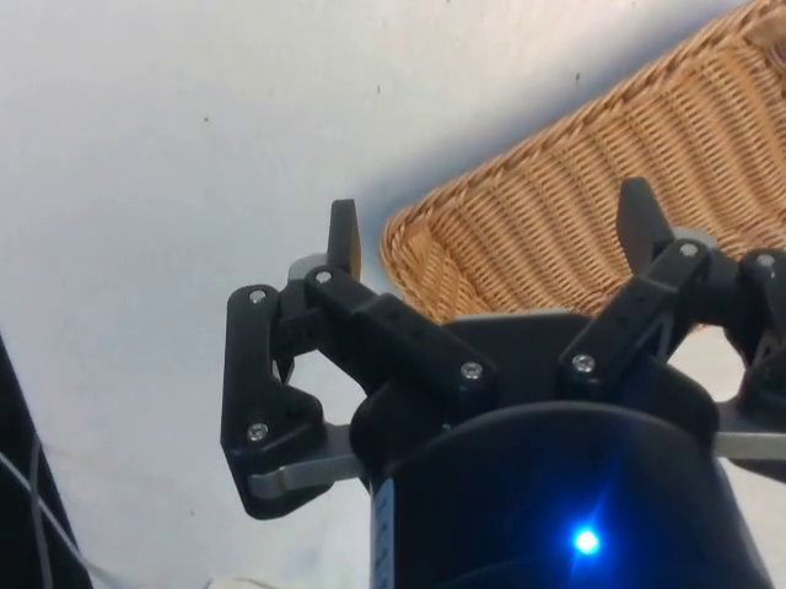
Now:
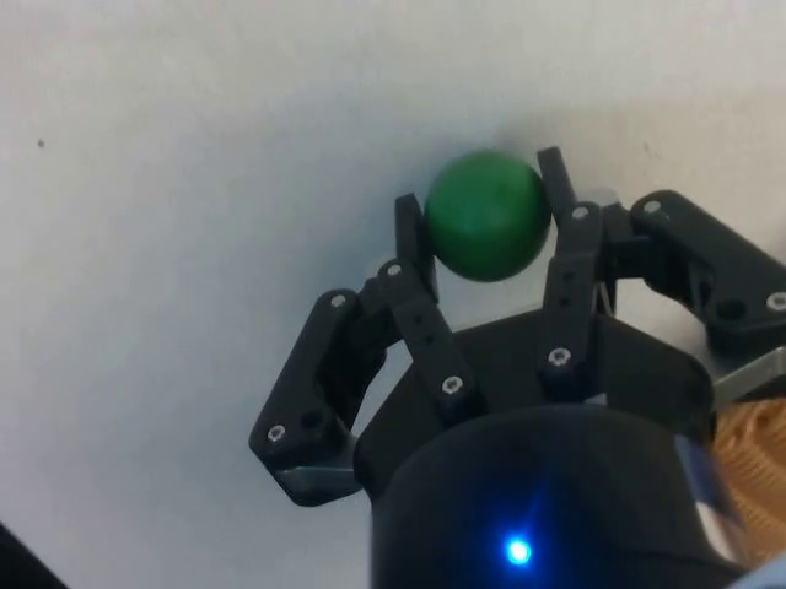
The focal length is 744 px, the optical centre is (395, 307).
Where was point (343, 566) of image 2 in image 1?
[236, 268]
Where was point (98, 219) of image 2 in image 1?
out of view
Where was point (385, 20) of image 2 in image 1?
out of view
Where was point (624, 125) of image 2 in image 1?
out of view
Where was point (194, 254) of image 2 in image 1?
out of view
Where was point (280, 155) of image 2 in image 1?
out of view
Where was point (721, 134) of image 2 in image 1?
out of view
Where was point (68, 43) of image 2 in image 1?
out of view
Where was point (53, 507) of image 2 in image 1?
out of view
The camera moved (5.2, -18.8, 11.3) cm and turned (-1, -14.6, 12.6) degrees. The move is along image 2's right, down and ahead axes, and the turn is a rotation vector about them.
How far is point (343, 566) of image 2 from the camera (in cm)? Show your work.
Same point in image 1: (236, 268)
Lens distortion: small
Without the rotation = (236, 268) rotated by (1, 14.6, -12.6) degrees = (420, 270)
Shift in y = 270 - 566 = -296 px
Pixels from centre = 270 - 307 = -37 px
Depth = (focal length · move down - pixels from centre · move ahead) / shift = (744 · (-18.8) - (-37) · 11.3) / (-296) = (-13987.2 - (-418.1)) / (-296) = -13569.1 / (-296) = 45.8 cm
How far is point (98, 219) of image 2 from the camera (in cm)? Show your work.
Same point in image 1: out of view, so can't triangulate
Depth ≈ 31.2 cm
